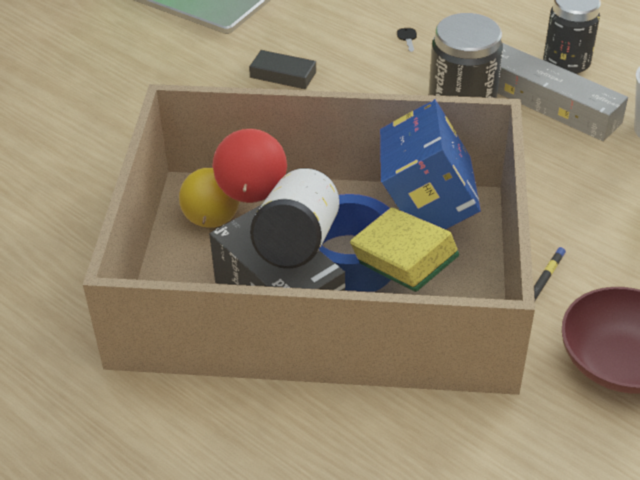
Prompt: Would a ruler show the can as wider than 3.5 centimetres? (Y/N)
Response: Y

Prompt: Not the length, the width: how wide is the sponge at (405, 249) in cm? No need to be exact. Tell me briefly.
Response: Measured across, the sponge at (405, 249) comes to 7 centimetres.

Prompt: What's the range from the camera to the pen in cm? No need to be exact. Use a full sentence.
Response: Seen from the camera, the pen lies at a depth of 114 centimetres.

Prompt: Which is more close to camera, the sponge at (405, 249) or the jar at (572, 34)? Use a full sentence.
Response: Of the sponge at (405, 249) and the jar at (572, 34), nearest the camera position is the sponge.

